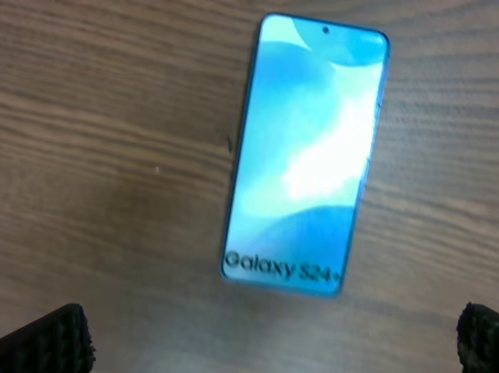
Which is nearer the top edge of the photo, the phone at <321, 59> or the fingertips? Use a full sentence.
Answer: The phone at <321, 59> is nearer the top of the photo than the fingertips.
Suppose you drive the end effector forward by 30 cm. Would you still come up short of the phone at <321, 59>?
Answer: No
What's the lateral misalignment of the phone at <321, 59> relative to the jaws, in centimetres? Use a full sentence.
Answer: Lining my fingers up with the phone at <321, 59> takes a sideways move of 3.2 cm to the right.
